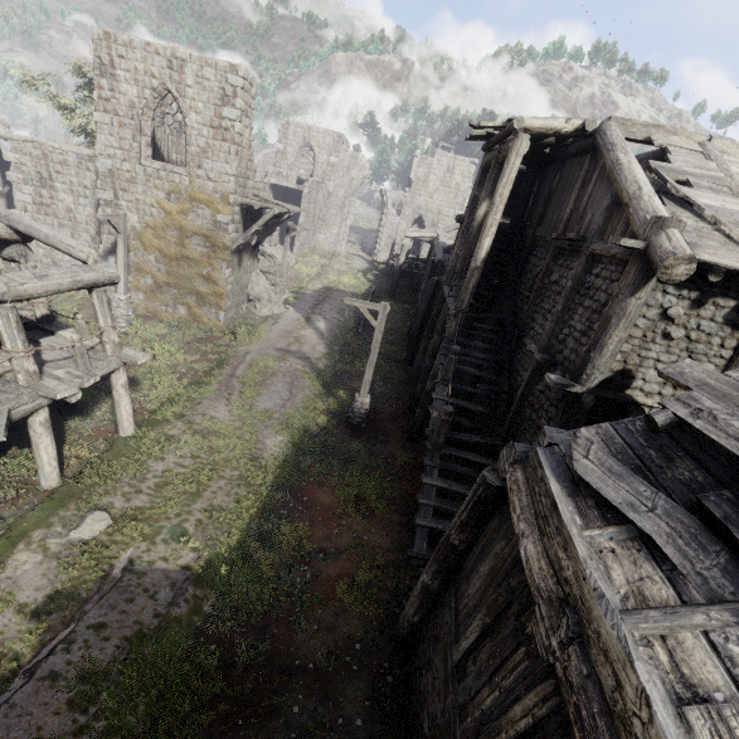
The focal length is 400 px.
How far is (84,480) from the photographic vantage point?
10.1 meters

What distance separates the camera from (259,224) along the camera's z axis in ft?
64.3

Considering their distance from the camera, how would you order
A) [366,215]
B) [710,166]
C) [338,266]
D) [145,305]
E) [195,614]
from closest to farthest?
[195,614]
[710,166]
[145,305]
[338,266]
[366,215]

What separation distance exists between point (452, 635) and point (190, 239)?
19.4 m

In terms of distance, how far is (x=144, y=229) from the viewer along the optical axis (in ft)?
62.5

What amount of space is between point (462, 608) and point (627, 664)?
3.39 meters

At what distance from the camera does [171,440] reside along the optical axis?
12.1 metres

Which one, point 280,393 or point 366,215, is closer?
point 280,393

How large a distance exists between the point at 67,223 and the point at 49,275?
48.1ft

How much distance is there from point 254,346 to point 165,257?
6.06 metres

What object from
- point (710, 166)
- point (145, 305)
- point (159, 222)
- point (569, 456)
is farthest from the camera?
point (145, 305)

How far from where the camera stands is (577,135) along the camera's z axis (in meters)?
11.5

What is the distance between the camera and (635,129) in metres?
11.0

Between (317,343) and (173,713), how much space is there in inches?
660

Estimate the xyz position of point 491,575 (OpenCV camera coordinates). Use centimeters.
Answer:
(160, 272, 522)

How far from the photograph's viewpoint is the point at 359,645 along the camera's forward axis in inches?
305

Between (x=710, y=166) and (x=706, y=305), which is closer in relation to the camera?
(x=706, y=305)

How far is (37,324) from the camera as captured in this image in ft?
37.1

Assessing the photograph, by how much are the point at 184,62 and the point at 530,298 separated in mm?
16682

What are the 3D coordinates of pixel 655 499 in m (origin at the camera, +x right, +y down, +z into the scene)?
(2.72, 1.24, 3.82)

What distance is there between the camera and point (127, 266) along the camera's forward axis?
19666 mm

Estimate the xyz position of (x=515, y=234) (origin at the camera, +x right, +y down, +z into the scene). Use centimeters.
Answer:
(578, -531, 1620)

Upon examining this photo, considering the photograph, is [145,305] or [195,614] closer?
[195,614]
